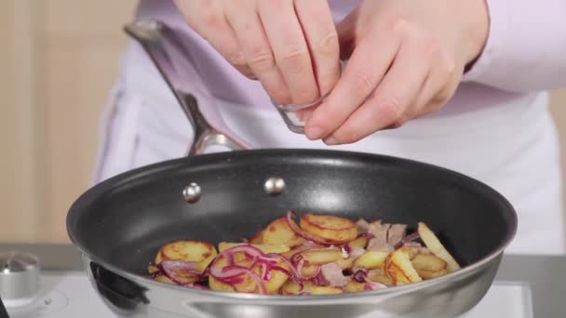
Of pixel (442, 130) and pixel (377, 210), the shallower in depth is pixel (377, 210).
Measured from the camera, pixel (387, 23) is 97.9 centimetres away.
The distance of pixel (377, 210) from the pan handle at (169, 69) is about 21.1 centimetres.
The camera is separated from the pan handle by 115.7 centimetres.
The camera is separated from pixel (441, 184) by 101.5 centimetres.
